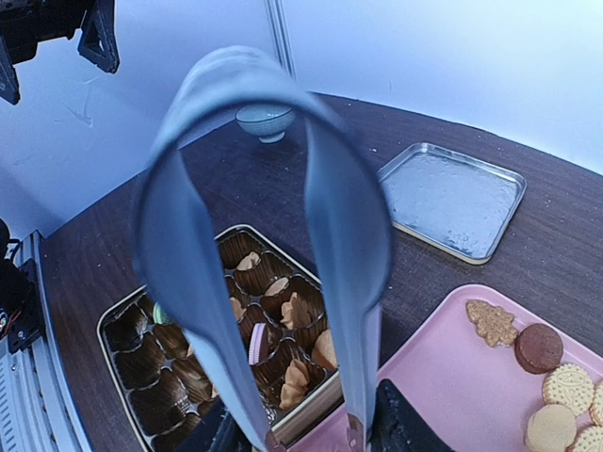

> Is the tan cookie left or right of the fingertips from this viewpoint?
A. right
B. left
A. right
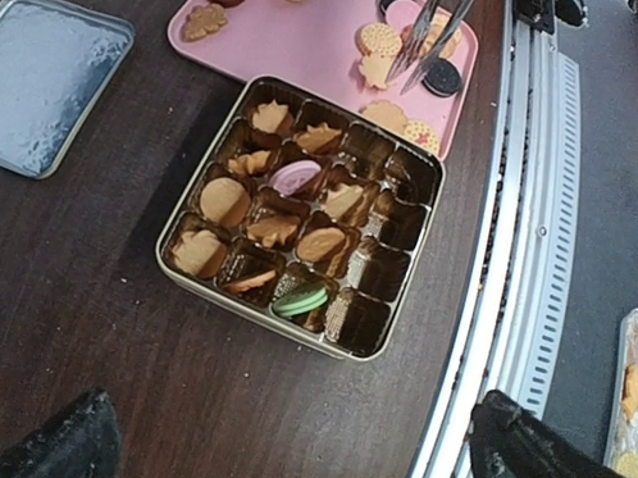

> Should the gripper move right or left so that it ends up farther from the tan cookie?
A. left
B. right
B. right
